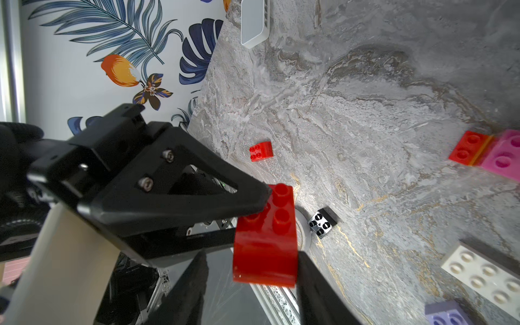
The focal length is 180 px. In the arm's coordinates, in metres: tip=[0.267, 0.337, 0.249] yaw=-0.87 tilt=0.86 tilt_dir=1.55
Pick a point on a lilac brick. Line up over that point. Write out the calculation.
Lilac brick: at (445, 313)
Where the gripper would land: (253, 262)
Error right in the image ≈ 0.085 m
Error up in the image ≈ -0.096 m
Image right, in the arm's axes = (cos(yaw), sin(yaw)) = (cos(-0.87), sin(-0.87)) = (0.645, -0.764)
Image up, in the arm's axes = (-sin(yaw), cos(yaw)) = (0.764, 0.645)
Move = error right × image right + error up × image up = 0.085 × (0.645, -0.764) + (-0.096) × (0.764, 0.645) = (-0.019, -0.127) m
Goal = tip + move = (0.267, 0.337) + (-0.019, -0.127) = (0.248, 0.210) m
Length of the move = √((-0.019)² + (-0.127)²) = 0.128 m
Lined up already (within 0.02 m)? 0.128 ≥ 0.02, so no
